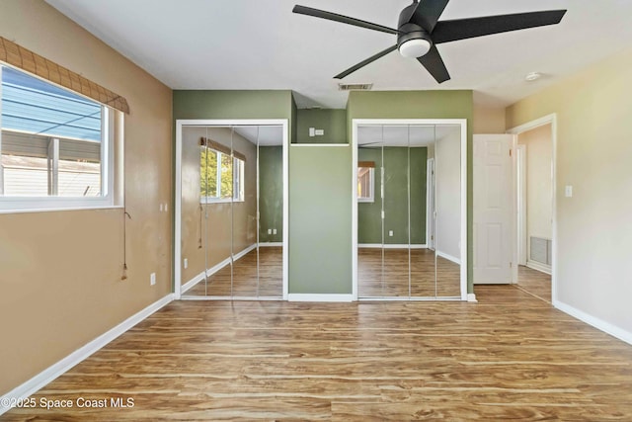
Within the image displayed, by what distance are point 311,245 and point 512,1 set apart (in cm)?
285

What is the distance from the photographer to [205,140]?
386cm

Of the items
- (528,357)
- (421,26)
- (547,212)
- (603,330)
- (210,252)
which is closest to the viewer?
(421,26)

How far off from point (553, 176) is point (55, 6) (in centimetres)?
485

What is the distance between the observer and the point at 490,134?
4375mm

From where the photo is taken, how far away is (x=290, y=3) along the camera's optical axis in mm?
2057

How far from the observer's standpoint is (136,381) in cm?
209

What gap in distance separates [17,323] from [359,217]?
3136 mm

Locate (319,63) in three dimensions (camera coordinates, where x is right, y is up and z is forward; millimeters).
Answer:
(34, 1427, 2980)

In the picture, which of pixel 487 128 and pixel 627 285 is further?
pixel 487 128

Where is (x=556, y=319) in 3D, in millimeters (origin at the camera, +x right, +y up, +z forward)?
(2479, -1120, 3168)

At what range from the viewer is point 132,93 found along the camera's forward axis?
2.99 m

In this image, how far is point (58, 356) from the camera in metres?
2.17

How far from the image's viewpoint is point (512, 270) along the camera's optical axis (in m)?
4.43

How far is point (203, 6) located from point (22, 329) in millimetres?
2388

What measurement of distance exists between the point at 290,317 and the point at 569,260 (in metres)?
3.08

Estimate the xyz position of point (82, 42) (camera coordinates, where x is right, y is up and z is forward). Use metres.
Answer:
(-1.80, 1.30, 2.37)

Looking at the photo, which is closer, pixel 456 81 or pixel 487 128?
pixel 456 81

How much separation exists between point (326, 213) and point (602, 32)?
2899mm

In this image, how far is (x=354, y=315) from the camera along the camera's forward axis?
3.28 m

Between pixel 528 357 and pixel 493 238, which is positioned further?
pixel 493 238

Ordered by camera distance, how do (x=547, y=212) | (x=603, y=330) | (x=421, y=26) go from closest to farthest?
(x=421, y=26) → (x=603, y=330) → (x=547, y=212)

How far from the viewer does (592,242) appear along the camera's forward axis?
3.05 metres
